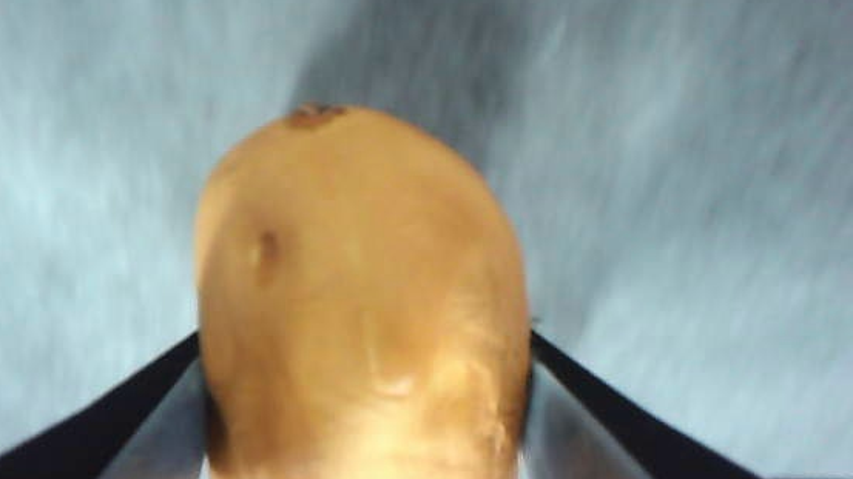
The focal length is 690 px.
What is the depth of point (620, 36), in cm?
13.3
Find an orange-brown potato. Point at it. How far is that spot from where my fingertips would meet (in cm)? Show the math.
Where the fingertips would meet: at (371, 344), depth ≈ 13.4 cm
Orange-brown potato: at (361, 259), depth ≈ 9.2 cm
Forward = object depth - fingertip depth = 9.2 - 13.4 = -4.2 cm
Right of the fingertips ≈ -0.1 cm
Down from the fingertips ≈ -1.9 cm
Distance = √(forward² + right² + down²) = √((-4.2)² + (-0.1)² + (-1.9)²) = 4.6 cm
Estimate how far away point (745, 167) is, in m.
0.139
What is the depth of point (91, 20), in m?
0.147
